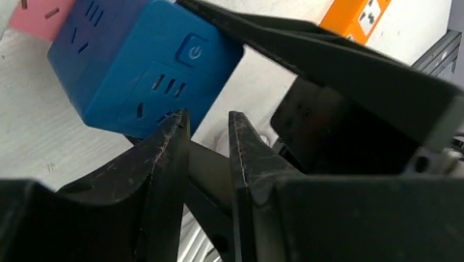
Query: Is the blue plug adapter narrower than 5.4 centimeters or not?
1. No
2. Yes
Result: 1.
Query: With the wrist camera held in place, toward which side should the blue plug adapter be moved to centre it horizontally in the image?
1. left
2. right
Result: 2.
